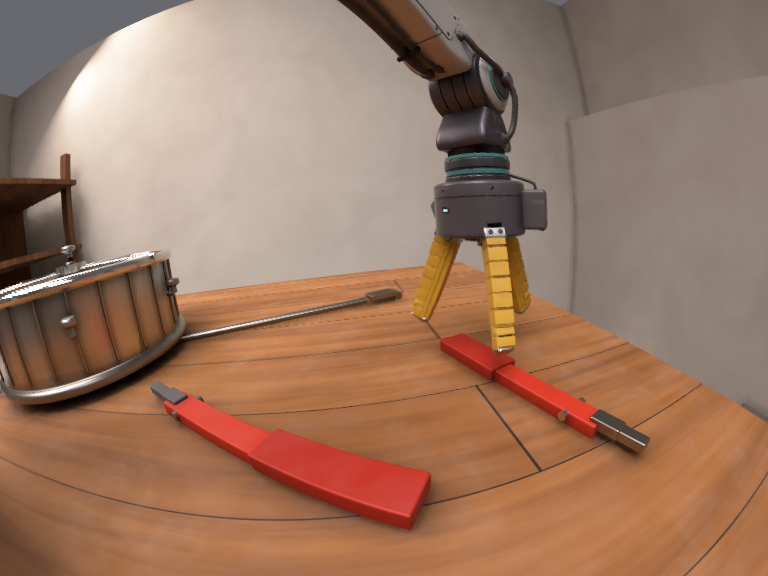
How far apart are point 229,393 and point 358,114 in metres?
1.53

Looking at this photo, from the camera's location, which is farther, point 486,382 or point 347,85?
point 347,85

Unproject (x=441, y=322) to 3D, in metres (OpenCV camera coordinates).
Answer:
(0.084, 0.050, 0.450)

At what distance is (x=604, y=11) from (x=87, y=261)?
11.911 ft

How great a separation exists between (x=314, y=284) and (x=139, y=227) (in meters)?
1.43

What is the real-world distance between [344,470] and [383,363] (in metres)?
0.18

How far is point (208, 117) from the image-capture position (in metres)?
1.33

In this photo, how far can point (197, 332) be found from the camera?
1.465ft

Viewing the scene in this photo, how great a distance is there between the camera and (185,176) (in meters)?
1.39

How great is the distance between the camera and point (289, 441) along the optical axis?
0.644ft

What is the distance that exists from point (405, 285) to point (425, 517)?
552 mm

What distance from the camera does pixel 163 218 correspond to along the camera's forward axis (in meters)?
1.42

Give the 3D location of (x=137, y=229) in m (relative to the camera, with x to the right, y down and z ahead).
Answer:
(-1.423, -0.338, 1.404)

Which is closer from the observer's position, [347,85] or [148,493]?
[148,493]

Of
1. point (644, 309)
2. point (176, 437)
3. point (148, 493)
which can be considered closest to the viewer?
point (148, 493)

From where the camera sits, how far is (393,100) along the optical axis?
145.2cm

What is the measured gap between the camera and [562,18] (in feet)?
4.57

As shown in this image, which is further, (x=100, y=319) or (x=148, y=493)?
(x=100, y=319)

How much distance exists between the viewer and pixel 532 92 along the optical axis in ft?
4.99

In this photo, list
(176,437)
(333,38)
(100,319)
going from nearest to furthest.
(176,437) → (100,319) → (333,38)

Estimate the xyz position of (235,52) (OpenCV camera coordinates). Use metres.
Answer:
(-0.819, -1.299, 1.255)

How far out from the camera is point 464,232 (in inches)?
10.13

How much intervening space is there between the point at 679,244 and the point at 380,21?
156.1 cm
